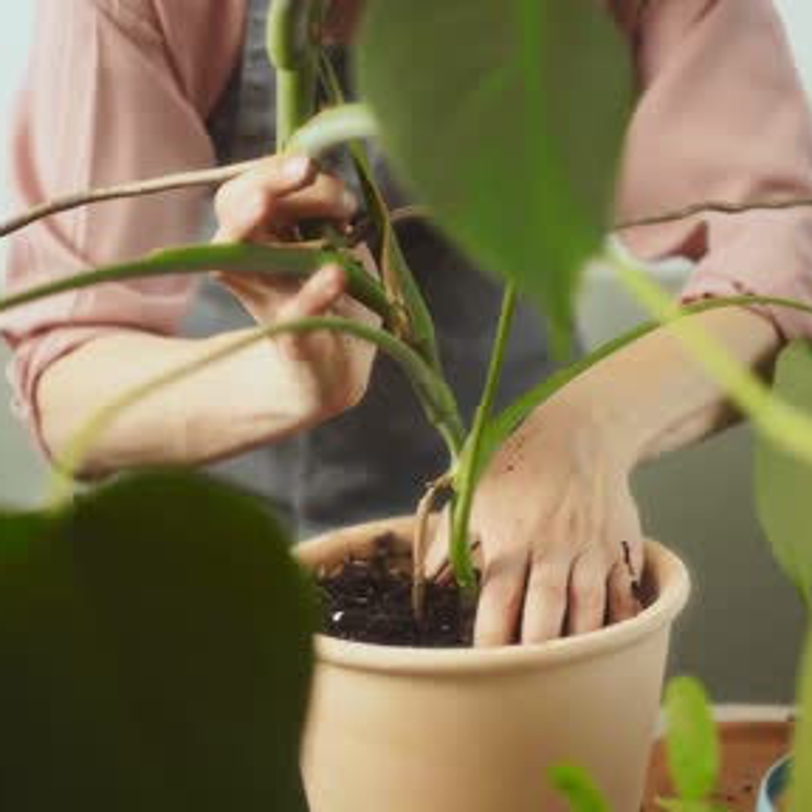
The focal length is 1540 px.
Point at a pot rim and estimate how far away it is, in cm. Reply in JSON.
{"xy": [497, 655], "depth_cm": 80.8}
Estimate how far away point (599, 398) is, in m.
1.086
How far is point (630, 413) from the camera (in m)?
1.103
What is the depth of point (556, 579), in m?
0.918
